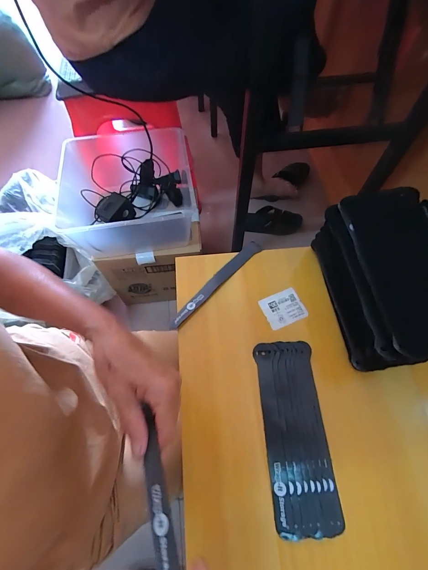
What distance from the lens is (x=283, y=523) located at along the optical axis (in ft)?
0.928

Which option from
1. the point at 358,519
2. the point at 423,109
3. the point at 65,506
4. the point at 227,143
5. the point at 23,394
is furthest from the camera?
the point at 227,143

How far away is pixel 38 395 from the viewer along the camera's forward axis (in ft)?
0.812

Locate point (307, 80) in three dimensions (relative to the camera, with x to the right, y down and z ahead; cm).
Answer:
(26.7, -58.6, 77.4)

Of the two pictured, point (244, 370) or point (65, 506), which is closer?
point (65, 506)

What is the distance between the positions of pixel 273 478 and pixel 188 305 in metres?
0.231

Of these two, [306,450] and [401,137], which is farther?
[401,137]

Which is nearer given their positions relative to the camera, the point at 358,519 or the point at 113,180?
the point at 358,519

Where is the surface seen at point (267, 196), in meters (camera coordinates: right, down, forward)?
(0.231, -0.383, 1.165)

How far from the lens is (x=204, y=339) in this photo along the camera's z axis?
0.380 meters

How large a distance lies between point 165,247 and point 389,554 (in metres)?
0.632

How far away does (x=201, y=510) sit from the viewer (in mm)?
290

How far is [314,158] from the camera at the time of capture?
1.206 metres

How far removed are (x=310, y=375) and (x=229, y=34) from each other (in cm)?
66.7

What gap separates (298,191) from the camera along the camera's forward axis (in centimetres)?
113.2

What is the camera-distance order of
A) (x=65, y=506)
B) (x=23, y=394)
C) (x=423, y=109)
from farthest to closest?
(x=423, y=109), (x=65, y=506), (x=23, y=394)

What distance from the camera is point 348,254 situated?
339 millimetres

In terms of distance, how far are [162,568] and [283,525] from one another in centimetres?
15.3

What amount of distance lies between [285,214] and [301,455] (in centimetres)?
94.2

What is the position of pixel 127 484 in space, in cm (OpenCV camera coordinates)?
(-11.7, 27.2, 36.8)

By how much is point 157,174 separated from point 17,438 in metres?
0.716

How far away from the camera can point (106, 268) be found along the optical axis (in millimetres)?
724

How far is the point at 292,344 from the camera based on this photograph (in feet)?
1.187
